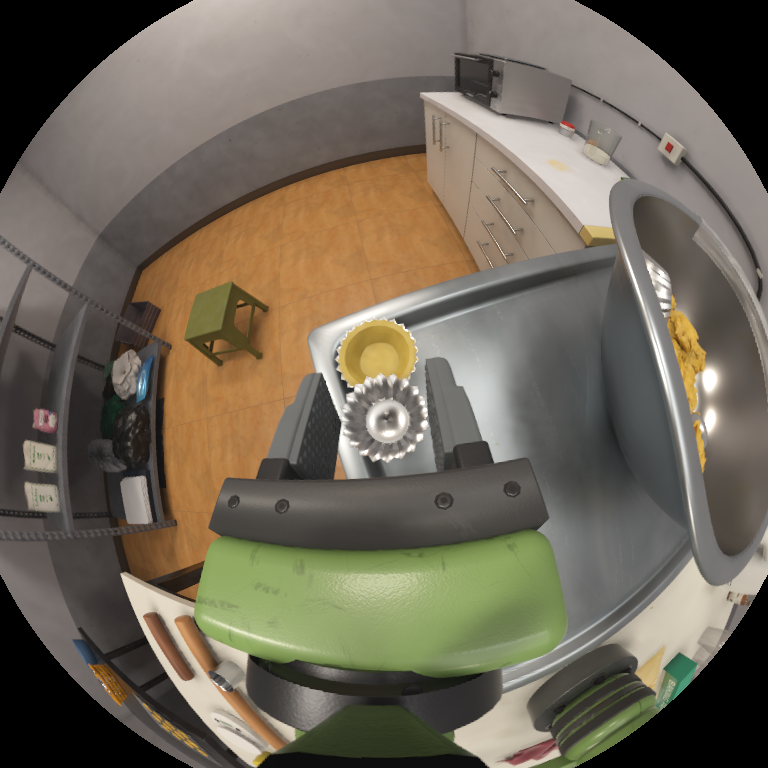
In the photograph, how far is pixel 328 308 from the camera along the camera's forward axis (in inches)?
46.34

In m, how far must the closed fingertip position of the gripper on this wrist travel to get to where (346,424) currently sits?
0.029

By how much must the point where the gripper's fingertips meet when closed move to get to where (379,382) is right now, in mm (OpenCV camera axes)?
(0, -6, 20)

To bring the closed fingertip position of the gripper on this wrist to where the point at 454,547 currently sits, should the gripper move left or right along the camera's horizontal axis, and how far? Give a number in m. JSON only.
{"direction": "right", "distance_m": 0.019}

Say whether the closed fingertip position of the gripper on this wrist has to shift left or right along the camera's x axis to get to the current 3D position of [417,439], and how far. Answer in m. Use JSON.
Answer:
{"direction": "right", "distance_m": 0.021}

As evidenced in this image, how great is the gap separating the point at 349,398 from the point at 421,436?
0.046 meters

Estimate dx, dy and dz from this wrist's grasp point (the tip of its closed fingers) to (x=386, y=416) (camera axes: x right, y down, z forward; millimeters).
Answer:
(4, 15, 26)

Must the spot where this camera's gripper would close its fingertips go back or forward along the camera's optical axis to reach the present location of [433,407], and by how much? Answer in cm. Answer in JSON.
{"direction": "back", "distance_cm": 3.5}

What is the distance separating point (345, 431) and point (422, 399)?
0.153ft

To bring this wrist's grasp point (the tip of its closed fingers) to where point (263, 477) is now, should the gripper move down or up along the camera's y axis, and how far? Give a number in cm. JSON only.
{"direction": "down", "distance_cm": 2.6}

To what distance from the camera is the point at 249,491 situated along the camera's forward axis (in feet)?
0.217

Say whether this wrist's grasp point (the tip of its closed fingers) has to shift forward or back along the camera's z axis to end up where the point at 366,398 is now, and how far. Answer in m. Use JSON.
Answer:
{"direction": "forward", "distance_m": 0.025}

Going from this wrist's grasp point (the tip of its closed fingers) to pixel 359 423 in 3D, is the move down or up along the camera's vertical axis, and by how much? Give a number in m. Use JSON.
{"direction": "down", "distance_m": 0.019}

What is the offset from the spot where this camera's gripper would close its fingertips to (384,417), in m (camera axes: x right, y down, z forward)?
(0.003, 0.015, 0.026)

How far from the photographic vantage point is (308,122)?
1.090 meters

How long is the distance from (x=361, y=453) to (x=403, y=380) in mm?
47

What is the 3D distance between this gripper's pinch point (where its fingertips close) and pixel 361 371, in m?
0.079

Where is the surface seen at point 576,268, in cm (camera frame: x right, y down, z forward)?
(20.8, -12.5, 20.5)

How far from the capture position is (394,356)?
208mm

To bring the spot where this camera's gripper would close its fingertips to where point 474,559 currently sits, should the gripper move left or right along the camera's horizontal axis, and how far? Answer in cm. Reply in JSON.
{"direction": "right", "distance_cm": 2.2}
